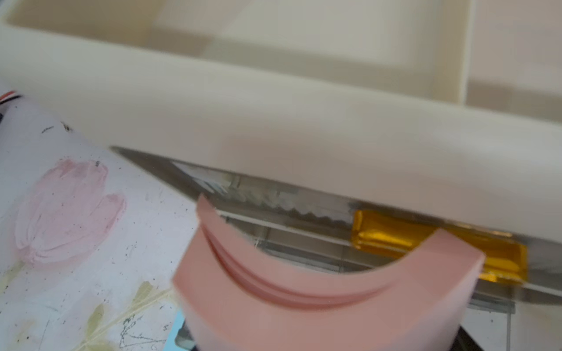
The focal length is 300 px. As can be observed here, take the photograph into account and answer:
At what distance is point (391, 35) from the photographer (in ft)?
0.23

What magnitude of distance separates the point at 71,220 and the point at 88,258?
4.6 cm

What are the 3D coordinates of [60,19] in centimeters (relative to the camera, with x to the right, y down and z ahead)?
(-4.5, -3.0, 6.9)

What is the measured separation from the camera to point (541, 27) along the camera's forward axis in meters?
0.07

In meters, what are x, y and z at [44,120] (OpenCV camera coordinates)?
(-0.274, -0.062, 0.402)

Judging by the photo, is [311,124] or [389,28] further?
[389,28]

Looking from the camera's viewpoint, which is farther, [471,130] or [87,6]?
[87,6]

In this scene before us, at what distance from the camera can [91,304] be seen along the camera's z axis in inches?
12.43

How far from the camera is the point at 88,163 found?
370mm

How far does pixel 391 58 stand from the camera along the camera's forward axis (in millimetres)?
70

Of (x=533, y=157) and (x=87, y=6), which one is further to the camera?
(x=87, y=6)

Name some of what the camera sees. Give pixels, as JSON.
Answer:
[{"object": "curled pink sticky note", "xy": [322, 317]}]

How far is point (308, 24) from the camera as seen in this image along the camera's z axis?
7.7cm

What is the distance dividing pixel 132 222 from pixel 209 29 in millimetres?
295

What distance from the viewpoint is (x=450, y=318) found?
0.06 metres

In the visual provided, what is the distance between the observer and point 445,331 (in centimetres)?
6.0
